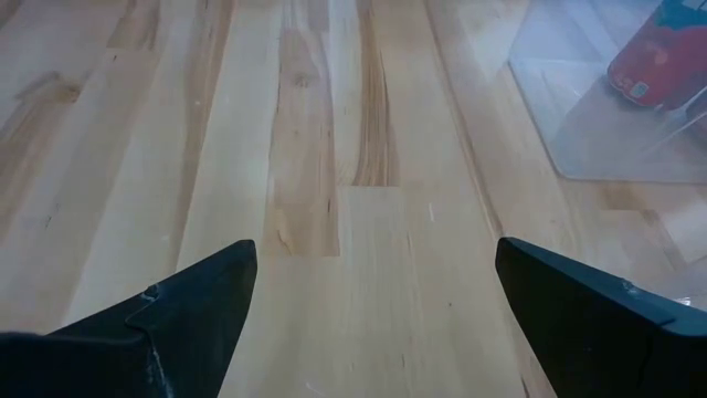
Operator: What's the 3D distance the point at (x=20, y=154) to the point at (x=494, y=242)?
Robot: Close to 292 millimetres.
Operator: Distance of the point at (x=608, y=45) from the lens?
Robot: I'd say 359 millimetres.
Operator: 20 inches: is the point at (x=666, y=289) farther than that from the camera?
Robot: Nope.
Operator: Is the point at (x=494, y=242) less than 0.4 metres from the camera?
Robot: Yep.
